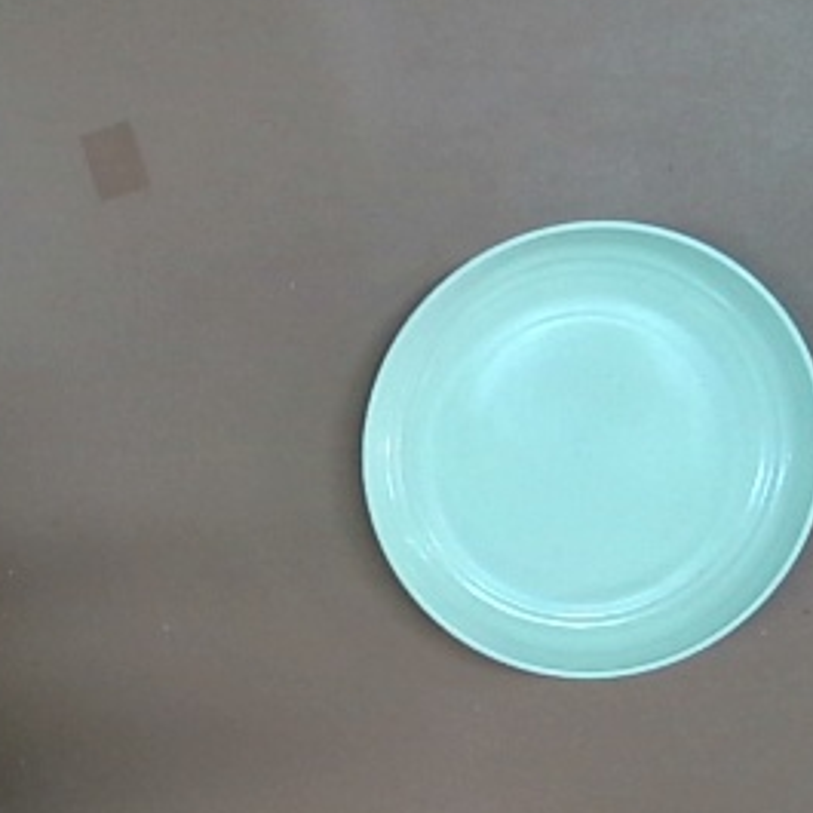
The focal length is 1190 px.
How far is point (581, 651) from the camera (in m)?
0.538
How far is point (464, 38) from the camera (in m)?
0.511
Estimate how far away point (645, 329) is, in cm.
52.0
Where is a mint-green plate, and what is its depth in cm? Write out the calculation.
Position in the image: (593, 415)
Endpoints: (595, 222), (595, 676)
Size in the image = 676 - 222 = 454 px
Physical size ~ 20.0 cm
Depth = focal length * physical size / size in the image = 1190 * 20.0 / 454 = 52.4 cm
